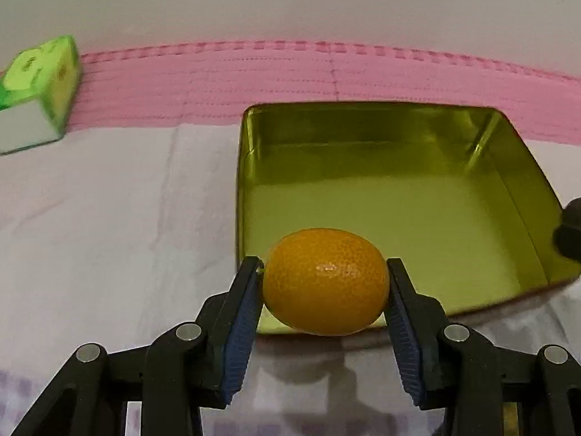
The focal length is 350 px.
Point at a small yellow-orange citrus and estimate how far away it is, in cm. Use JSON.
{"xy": [323, 278], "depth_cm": 9.7}
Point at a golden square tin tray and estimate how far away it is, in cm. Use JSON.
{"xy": [442, 187], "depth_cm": 29.2}
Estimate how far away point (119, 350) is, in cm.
17.6
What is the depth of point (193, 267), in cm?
22.3
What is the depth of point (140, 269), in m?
0.216
